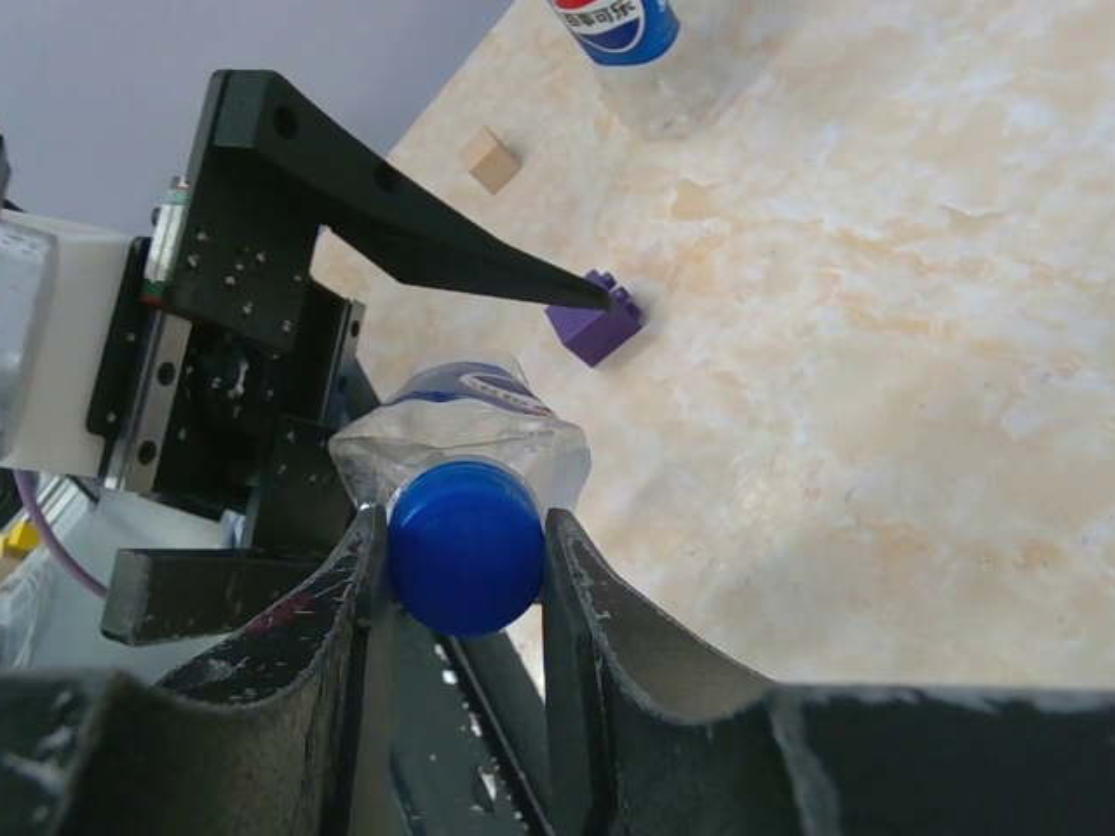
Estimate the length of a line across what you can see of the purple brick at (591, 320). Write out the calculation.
True size: about 4.7 cm
Endpoints: (564, 345), (626, 291)
Size in the image = sqrt((626 - 564)^2 + (345 - 291)^2) = 82 px
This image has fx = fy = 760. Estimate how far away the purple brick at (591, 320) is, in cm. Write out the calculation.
Distance from the camera = focal length * true size / size in the image = 760 * 4.7 / 82 = 43.6 cm
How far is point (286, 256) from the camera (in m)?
0.208
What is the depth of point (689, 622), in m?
0.353
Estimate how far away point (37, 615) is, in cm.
75.8
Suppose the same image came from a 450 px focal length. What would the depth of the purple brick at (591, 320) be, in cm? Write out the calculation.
Distance from the camera = focal length * true size / size in the image = 450 * 4.7 / 82 = 25.8 cm
